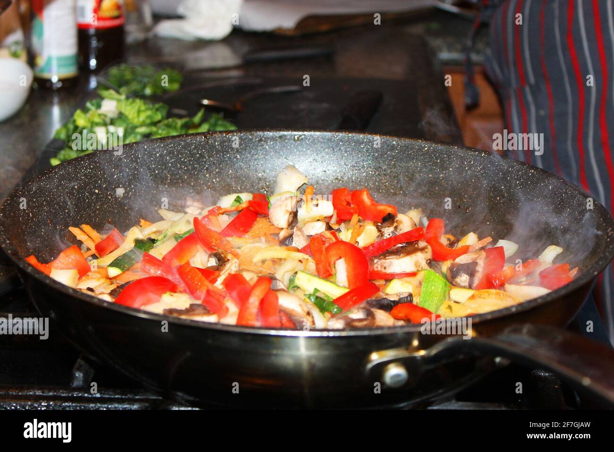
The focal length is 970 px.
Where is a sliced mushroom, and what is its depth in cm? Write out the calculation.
Location: (405, 258)
Edge pixels: (373, 265), (432, 253)
Size in pixels = √((432 - 373)² + (265 - 253)²) = 60 px
Physical size ≈ 3.4 cm
Depth = focal length × physical size / size in pixels = 970 × 3.4 / 60 = 55.0 cm
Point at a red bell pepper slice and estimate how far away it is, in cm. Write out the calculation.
Location: (145, 291)
Edge pixels: (115, 301), (174, 282)
Size in pixels = √((174 - 115)² + (301 - 282)²) = 62 px
Physical size ≈ 3.2 cm
Depth = focal length × physical size / size in pixels = 970 × 3.2 / 62 = 50.1 cm
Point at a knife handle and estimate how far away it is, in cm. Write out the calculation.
Location: (286, 53)
Edge pixels: (243, 57), (334, 49)
Size in pixels = √((334 - 243)² + (57 - 49)²) = 91 px
Physical size ≈ 8.7 cm
Depth = focal length × physical size / size in pixels = 970 × 8.7 / 91 = 92.7 cm
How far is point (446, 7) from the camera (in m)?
1.107
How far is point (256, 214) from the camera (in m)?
0.585
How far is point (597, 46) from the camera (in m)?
0.743
